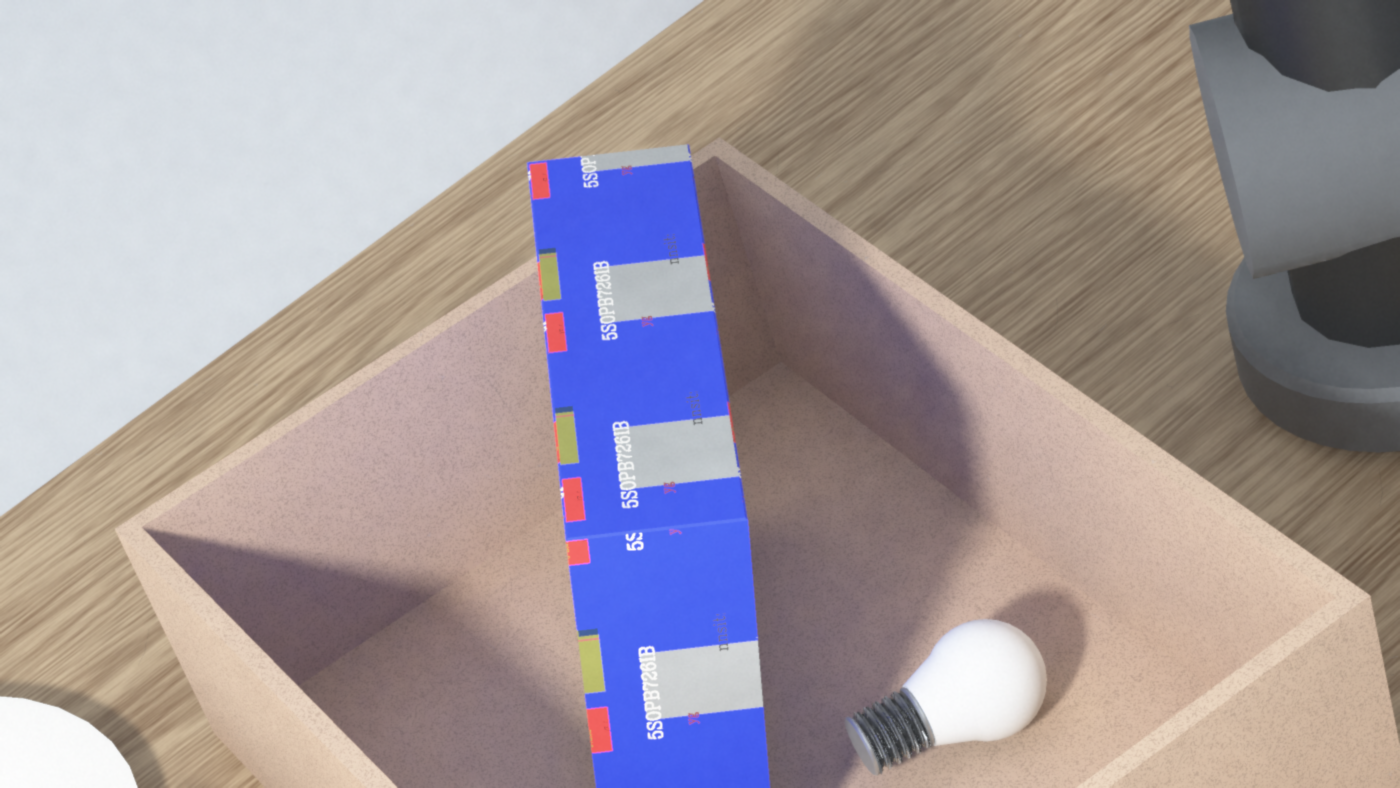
Q1. please estimate depth for the bulb near column 955, row 696
In m, please. Just the number.
A1. 1.49

Q2. please estimate depth for the spot at column 597, row 298
In m, please. Just the number.
A2. 1.45

Q3. please estimate depth for the box near column 648, row 474
In m, please. Just the number.
A3. 1.37

Q4. please estimate depth for the spot at column 1057, row 294
In m, please. Just the number.
A4. 1.70

Q5. please estimate depth for the spot at column 114, row 151
In m, please. Just the number.
A5. 3.17

Q6. please estimate depth for the spot at column 1088, row 746
In m, please. Just the number.
A6. 1.50

